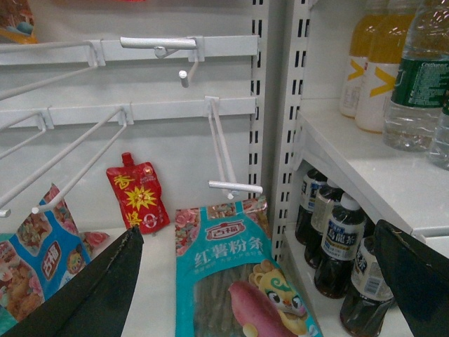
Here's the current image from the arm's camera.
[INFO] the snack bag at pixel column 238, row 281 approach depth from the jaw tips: 21.4 centimetres
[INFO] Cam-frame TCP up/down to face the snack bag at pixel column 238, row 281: down
